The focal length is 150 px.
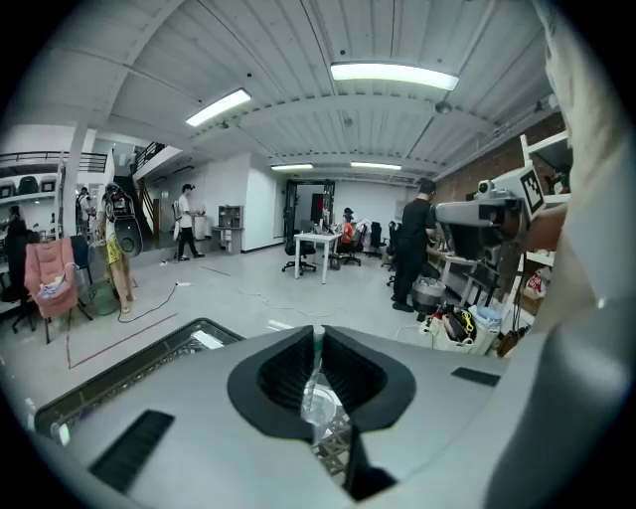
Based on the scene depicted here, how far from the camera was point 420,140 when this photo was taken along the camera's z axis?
2233 mm

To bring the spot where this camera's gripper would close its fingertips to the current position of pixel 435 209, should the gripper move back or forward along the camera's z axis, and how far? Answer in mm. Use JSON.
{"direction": "forward", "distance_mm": 62}

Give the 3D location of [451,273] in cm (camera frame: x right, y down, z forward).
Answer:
(263.4, 37.9, 237.7)

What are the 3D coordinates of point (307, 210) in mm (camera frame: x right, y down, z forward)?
(-356, -1495, 4900)

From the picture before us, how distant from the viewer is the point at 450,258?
1.655 meters

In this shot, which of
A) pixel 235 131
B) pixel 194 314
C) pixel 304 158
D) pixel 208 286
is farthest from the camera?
pixel 304 158

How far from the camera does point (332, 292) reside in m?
2.167

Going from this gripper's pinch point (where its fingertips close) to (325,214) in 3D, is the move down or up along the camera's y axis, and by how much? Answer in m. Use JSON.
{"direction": "up", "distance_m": 1.096}

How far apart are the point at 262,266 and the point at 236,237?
4.742 feet

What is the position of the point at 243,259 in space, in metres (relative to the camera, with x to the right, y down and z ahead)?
(-1.761, 0.124, 3.346)

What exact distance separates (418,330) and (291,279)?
1.966 meters

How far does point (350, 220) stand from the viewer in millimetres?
3760

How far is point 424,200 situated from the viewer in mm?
1492

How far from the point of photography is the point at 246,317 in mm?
1397

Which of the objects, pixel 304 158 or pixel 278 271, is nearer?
pixel 278 271

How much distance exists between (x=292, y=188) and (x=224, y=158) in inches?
93.48

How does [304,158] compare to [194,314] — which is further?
[304,158]

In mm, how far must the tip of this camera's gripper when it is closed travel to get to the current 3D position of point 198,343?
444

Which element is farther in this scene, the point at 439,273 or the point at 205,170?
the point at 205,170

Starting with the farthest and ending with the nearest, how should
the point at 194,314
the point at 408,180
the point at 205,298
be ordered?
the point at 408,180 > the point at 205,298 > the point at 194,314

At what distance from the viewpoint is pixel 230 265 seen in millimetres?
2818

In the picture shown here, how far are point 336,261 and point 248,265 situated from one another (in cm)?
188.3

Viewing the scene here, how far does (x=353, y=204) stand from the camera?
4714 millimetres

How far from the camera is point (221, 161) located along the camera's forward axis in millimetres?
3593

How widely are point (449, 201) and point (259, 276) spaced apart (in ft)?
14.194

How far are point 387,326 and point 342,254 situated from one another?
8.862ft

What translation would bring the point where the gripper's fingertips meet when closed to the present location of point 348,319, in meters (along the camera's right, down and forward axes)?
(0.324, 0.664, 1.451)
